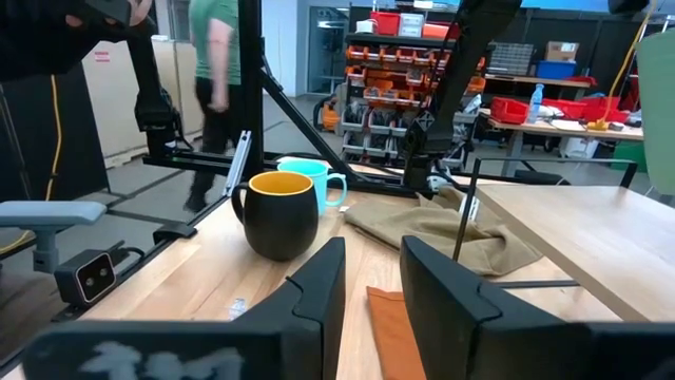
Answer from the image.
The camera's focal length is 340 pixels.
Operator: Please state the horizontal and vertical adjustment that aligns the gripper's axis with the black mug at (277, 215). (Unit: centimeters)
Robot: 8.9 centimeters left; 12.7 centimeters down
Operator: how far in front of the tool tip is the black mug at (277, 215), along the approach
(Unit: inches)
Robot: 11.8 inches
